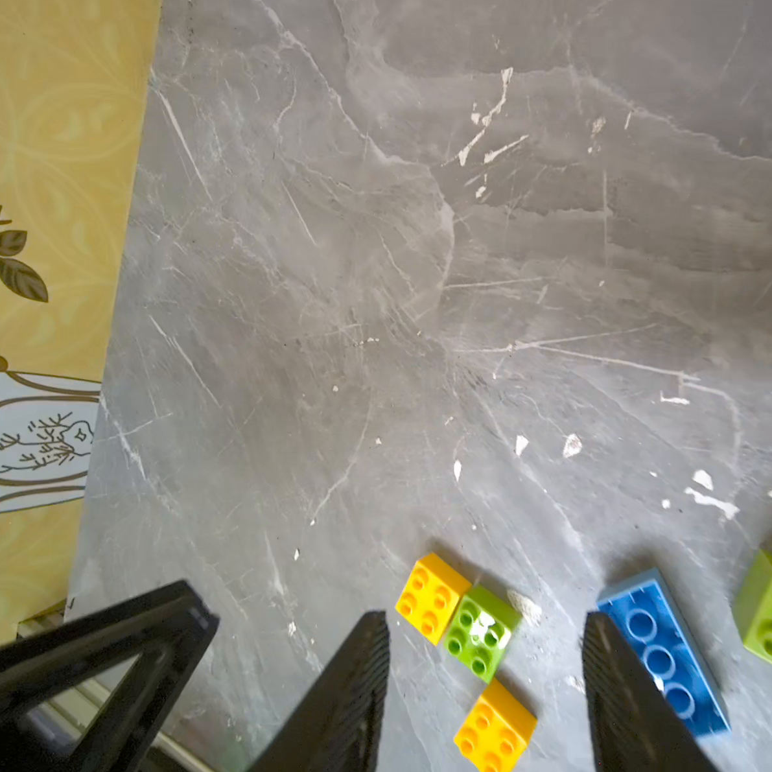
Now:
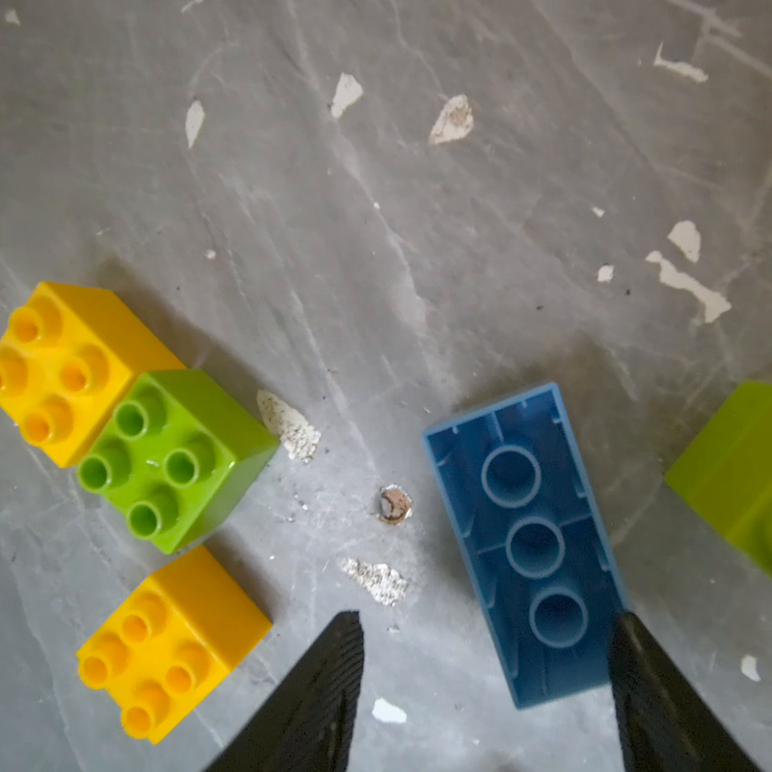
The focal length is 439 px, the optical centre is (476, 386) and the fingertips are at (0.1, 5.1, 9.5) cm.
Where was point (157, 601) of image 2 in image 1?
[487, 708]
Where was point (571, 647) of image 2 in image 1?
[690, 717]
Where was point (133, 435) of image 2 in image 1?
[466, 626]
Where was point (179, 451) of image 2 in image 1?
[488, 631]
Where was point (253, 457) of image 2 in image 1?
[515, 628]
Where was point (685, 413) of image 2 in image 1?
[732, 570]
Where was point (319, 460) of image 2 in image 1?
[543, 623]
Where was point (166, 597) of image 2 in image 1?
[490, 706]
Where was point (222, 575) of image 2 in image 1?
[507, 693]
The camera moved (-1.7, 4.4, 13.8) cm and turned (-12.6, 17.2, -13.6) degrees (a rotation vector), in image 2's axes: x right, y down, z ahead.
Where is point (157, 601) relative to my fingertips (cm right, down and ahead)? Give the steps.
Match in image 1: (487, 708)
Lens distortion: small
Without the rotation = (487, 708) rotated by (12.6, -17.2, 13.6) degrees = (298, 572)
Shift in x = 298 − 157 = 141 px
Pixels from centre = 298 − 476 = -178 px
Depth = (focal length × move right − pixels from centre × move ahead) / shift = (439 × (-1.7) − (-178) × 13.8) / 141 = (-746.3 − (-2456.4)) / 141 = 1710.1 / 141 = 12.1 cm
Right of the camera ≈ -8.8 cm
Down from the camera ≈ 5.6 cm
Offset = (right, down, depth) − fingertips = (-8.8, 5.6, 12.1) − (0.1, 5.1, 9.5) = (-8.9, 0.5, 2.6) cm
Is that point where the fingertips would close? no
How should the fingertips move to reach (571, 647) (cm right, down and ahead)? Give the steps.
Match in image 1: (690, 717)
Lens distortion: small, but non-square pixels can throw off triangulation
Depth ≈ 10.8 cm
Right of the camera ≈ 2.3 cm
Down from the camera ≈ 6.0 cm
Offset = (right, down, depth) − fingertips = (2.3, 6.0, 10.8) − (0.1, 5.1, 9.5) = (2.2, 0.9, 1.3) cm
Is that point where the fingertips would close? maybe
